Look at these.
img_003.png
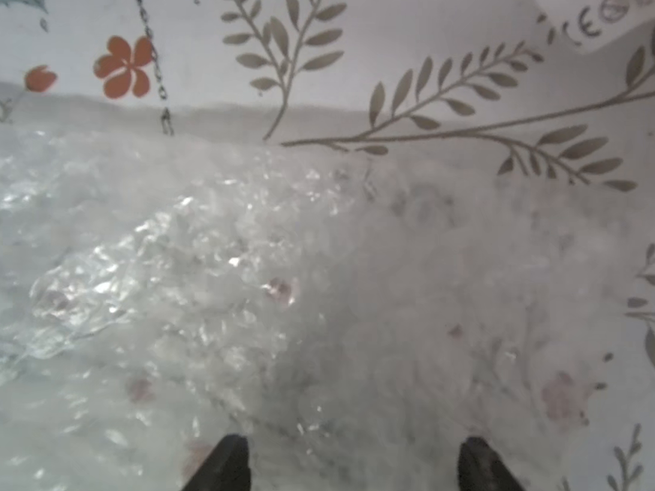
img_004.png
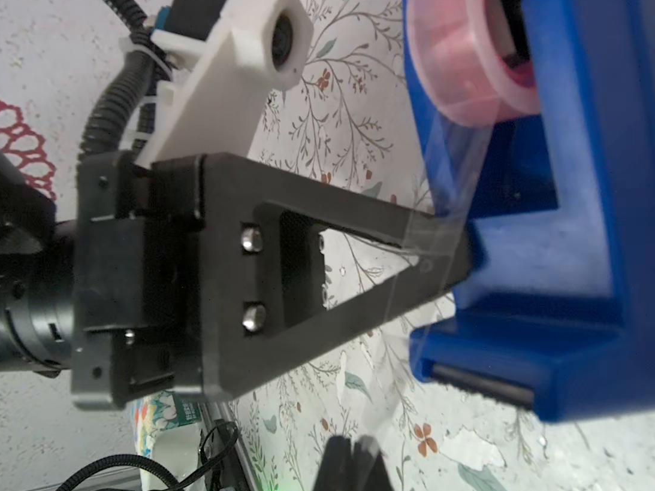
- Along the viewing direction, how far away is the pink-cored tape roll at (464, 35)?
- 9.4cm.
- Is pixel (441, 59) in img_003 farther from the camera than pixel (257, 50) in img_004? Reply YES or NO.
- NO.
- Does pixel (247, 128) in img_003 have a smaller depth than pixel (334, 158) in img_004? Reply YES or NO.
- YES.
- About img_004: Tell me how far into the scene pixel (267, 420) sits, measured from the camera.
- 35.1cm.
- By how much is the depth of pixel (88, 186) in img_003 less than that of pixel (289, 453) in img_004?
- 20.0cm.
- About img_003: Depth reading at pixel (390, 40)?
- 10.7cm.
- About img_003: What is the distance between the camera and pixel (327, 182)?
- 10.8cm.
